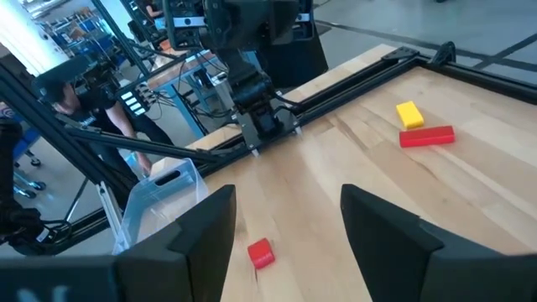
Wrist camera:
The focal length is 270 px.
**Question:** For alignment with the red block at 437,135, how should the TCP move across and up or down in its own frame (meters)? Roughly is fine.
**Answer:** To line the gripper up with the red block at 437,135 in its own frame, it should move 0.25 meters to the right and 0.07 meters down.

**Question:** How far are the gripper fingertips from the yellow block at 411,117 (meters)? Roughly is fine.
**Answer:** The gap is 0.44 meters.

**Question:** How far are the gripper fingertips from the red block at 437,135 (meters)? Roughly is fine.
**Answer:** The gap is 0.40 meters.

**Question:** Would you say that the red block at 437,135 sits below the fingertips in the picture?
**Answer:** No.

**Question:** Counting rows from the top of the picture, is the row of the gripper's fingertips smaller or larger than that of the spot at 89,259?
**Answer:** The row number is smaller for the gripper's fingertips.

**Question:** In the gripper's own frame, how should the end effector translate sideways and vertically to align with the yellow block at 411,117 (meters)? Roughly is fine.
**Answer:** It's 0.24 meters to the right and 0.06 meters down.

